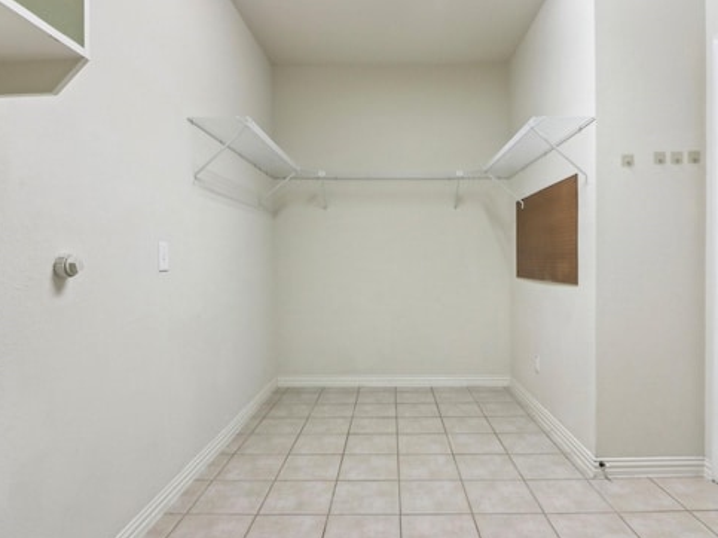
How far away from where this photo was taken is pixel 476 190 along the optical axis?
3.62 metres

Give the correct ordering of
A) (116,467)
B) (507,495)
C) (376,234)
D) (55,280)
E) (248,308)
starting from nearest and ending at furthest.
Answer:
(55,280) → (116,467) → (507,495) → (248,308) → (376,234)

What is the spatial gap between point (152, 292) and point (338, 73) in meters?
2.61

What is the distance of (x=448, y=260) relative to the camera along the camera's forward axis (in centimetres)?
365

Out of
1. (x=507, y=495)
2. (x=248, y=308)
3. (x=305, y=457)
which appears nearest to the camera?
(x=507, y=495)

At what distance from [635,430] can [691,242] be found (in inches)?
37.5

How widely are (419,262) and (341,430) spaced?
5.00 feet

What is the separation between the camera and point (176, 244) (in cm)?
209

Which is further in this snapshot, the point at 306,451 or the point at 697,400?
the point at 306,451

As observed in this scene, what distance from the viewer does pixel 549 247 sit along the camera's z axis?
2655 mm

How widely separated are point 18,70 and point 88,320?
76 centimetres

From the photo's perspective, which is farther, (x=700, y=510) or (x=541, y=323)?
(x=541, y=323)

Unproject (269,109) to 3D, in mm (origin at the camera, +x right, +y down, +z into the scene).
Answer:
(-720, -1318, 3694)

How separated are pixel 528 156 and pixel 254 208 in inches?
77.1

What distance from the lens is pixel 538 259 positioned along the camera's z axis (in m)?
2.85

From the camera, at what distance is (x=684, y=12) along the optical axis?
1.98 metres

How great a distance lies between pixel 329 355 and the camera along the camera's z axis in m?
3.75

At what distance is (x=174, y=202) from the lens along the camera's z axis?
209cm

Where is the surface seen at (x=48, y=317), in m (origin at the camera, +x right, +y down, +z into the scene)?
(-0.88, 0.14, 1.34)

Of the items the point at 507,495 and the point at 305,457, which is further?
the point at 305,457

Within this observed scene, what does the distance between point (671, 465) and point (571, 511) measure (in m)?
0.66

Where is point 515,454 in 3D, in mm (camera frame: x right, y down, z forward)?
(870, 1025, 2371)

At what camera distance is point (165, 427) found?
1974mm
